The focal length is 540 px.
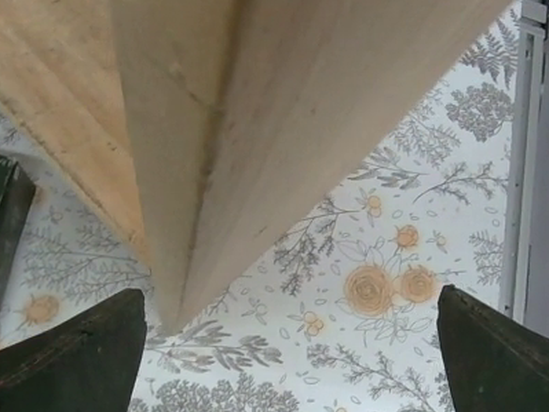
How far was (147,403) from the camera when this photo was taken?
1.182 ft

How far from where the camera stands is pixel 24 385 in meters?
0.084

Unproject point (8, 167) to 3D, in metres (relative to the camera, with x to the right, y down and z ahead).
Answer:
(-0.160, -0.023, 0.333)

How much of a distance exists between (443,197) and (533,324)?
13.8 centimetres

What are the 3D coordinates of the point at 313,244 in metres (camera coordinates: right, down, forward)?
(0.030, 0.030, 0.414)

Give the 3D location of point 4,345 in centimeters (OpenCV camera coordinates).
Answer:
(-17.6, 9.1, 35.4)

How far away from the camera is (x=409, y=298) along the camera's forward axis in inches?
16.38

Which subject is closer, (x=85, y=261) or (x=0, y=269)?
(x=0, y=269)

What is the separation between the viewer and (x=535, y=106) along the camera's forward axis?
51.5cm

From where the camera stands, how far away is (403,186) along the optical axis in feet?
1.451

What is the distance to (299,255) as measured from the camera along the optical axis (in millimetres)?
409

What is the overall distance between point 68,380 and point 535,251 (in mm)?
456

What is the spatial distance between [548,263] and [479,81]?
173 mm

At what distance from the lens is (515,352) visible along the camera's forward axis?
0.095 meters

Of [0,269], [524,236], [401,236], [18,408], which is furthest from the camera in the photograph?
[524,236]

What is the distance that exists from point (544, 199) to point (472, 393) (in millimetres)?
429

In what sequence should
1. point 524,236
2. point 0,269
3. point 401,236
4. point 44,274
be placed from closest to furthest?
point 0,269 < point 44,274 < point 401,236 < point 524,236

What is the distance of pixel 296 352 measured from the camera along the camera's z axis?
0.388 m

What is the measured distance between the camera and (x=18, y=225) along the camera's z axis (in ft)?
1.194

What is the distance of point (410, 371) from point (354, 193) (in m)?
0.144

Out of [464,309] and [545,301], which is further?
[545,301]

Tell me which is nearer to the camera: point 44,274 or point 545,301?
point 44,274

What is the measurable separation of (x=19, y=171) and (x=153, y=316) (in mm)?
128
